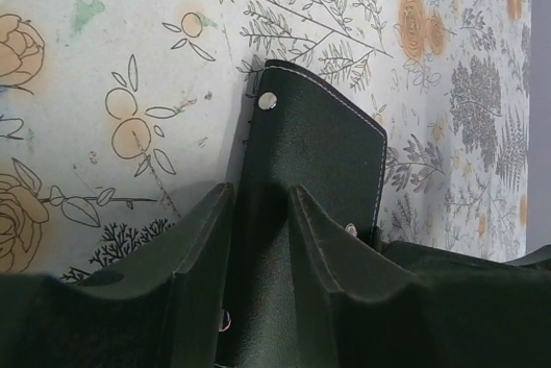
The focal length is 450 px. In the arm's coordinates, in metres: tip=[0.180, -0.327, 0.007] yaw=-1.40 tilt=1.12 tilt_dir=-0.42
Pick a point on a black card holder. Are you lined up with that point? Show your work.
Black card holder: pixel (317, 142)
Spot straight below the gripper: (259, 193)
Gap right in the image ≈ 0.029 m
Gap up in the image ≈ 0.016 m
Image right, in the arm's axes = (cos(yaw), sin(yaw)) = (cos(-1.40), sin(-1.40)) = (0.170, -0.985)
Image up, in the arm's axes = (-sin(yaw), cos(yaw)) = (0.985, 0.170)
Move = gap right × image right + gap up × image up = 0.029 × (0.170, -0.985) + 0.016 × (0.985, 0.170) = (0.021, -0.026) m
New position = tip + move = (0.180, -0.327) + (0.021, -0.026) = (0.201, -0.353) m
Length of the move = √(0.021² + (-0.026)²) = 0.033 m
Lined up (within 0.02 m)? 0.033 ≥ 0.02, so no
